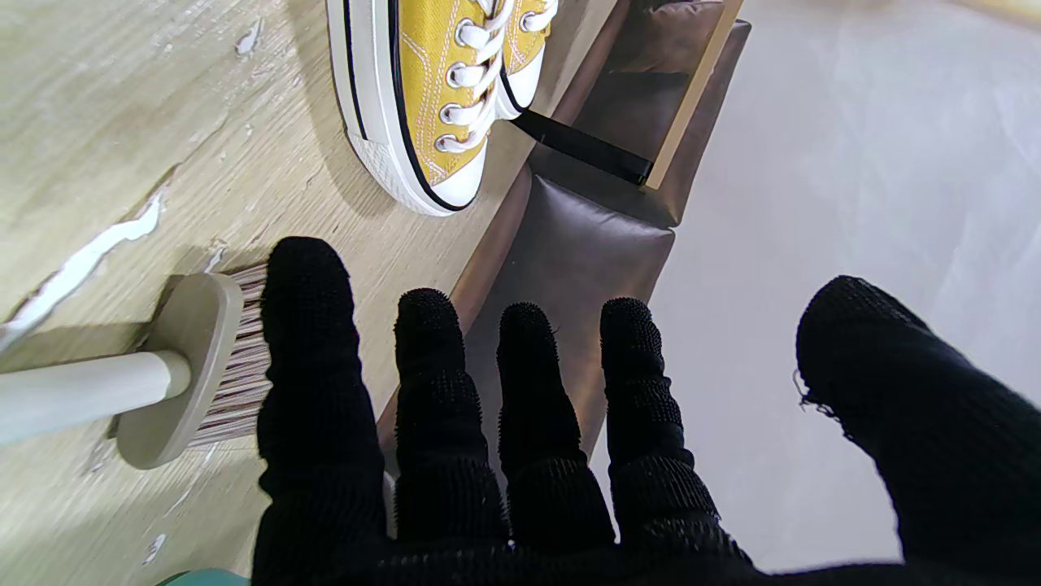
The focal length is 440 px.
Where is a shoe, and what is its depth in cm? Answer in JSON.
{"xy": [417, 47], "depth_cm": 18.2}
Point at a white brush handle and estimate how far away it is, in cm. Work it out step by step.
Position in the image: (63, 395)
Edges: (85, 360), (97, 418)
Size in pixels = sqrt((97 - 85)^2 + (418 - 360)^2) = 59 px
Actual size ≈ 1.8 cm
Distance from the camera = focal length * actual size / size in pixels = 440 * 1.8 / 59 = 13.4 cm
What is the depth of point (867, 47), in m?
0.69
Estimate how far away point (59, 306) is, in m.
0.13
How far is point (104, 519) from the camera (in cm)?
17.8
